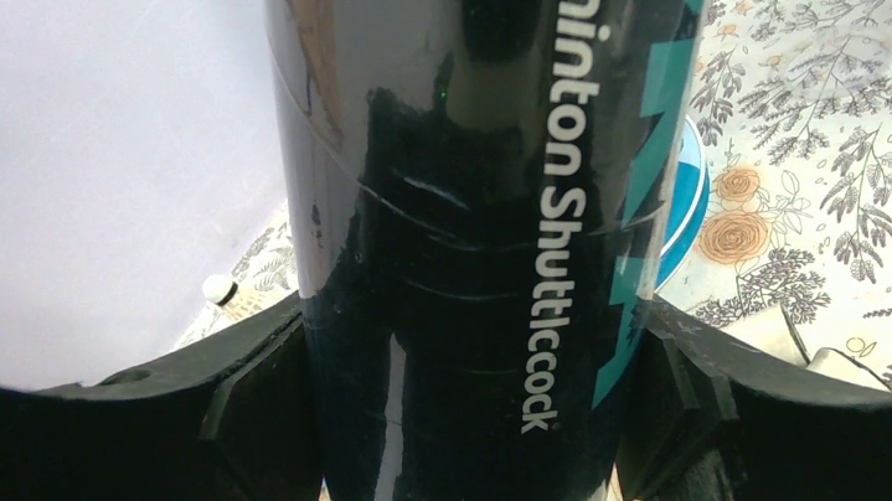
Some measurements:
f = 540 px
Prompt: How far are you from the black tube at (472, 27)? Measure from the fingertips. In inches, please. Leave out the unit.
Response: 4

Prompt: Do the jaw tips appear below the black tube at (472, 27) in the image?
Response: yes

